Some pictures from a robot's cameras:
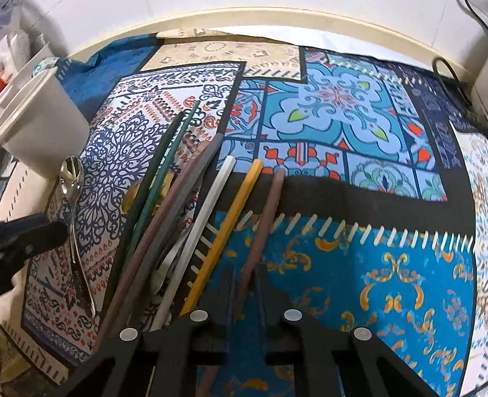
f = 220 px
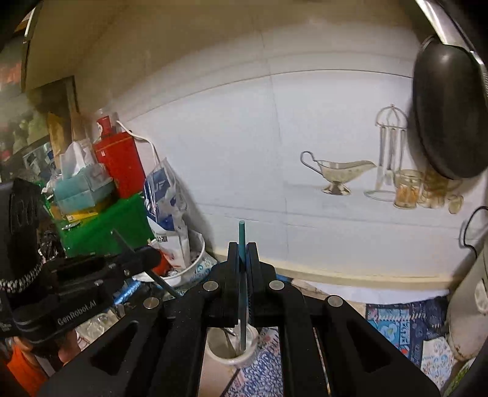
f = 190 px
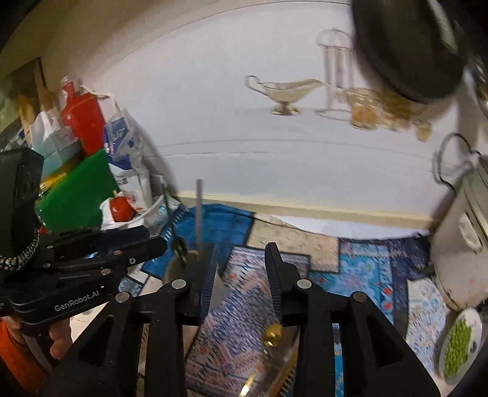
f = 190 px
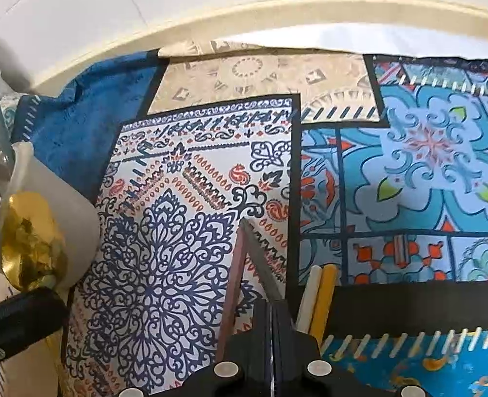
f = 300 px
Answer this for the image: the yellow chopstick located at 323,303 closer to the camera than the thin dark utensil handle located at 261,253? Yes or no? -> yes
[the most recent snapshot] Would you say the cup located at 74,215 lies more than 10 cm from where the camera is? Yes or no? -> yes
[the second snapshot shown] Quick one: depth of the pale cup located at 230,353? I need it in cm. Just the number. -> 27
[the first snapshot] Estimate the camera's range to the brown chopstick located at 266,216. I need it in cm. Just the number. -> 14
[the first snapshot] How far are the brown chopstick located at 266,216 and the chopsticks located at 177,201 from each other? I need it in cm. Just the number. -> 6
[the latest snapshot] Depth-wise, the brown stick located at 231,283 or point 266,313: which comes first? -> point 266,313
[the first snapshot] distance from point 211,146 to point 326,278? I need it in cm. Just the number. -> 12
